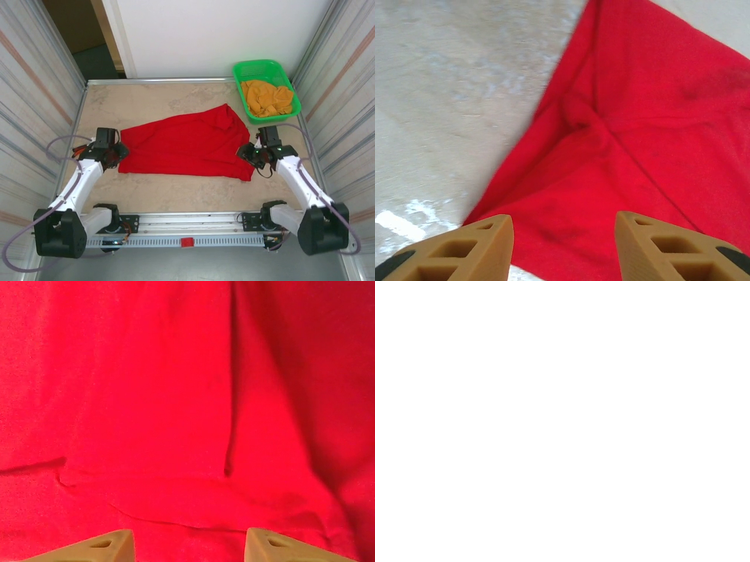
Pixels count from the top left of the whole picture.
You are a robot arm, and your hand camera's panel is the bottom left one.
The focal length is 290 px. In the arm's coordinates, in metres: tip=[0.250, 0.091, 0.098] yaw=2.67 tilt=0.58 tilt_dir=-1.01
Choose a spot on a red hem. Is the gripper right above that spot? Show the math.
Red hem: at (198, 484)
Where the gripper would land: (261, 476)
Offset right in the picture: about -0.039 m
Offset up in the picture: about -0.011 m
Picture right, in the arm's axes = (cos(yaw), sin(yaw)) = (cos(2.67), sin(2.67)) = (-0.891, 0.454)
Picture up, in the arm's axes = (-sin(yaw), cos(yaw)) = (-0.454, -0.891)
Move = offset right * picture right + offset up * picture up = -0.039 * (-0.891, 0.454) + (-0.011) * (-0.454, -0.891) = (0.040, -0.008) m
Goal = tip + move = (0.250, 0.091) + (0.040, -0.008) = (0.290, 0.083) m
Distance to move = sqrt(0.040^2 + (-0.008)^2) = 0.041 m
Lined up (within 0.02 m)? 0.041 >= 0.02, so no
